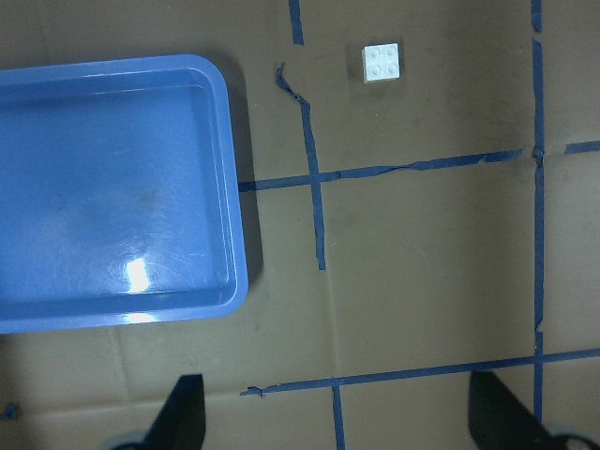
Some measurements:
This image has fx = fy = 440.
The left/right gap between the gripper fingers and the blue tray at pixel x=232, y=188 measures 81mm to the left.
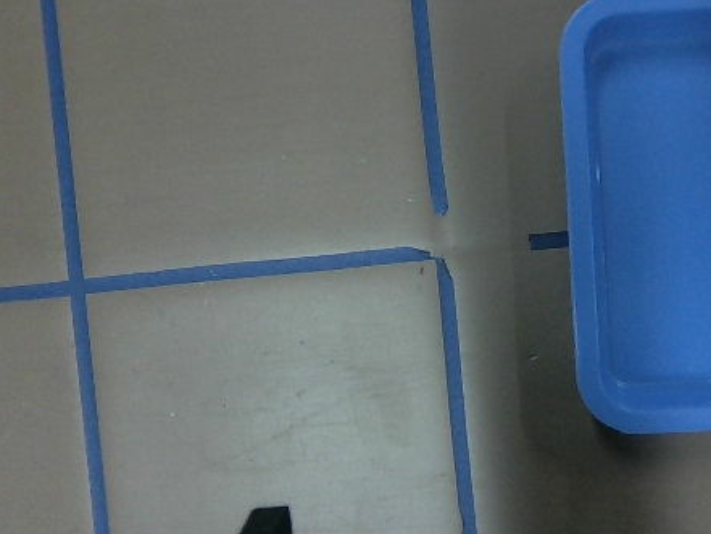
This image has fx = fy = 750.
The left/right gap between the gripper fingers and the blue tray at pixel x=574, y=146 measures 50mm to the right.
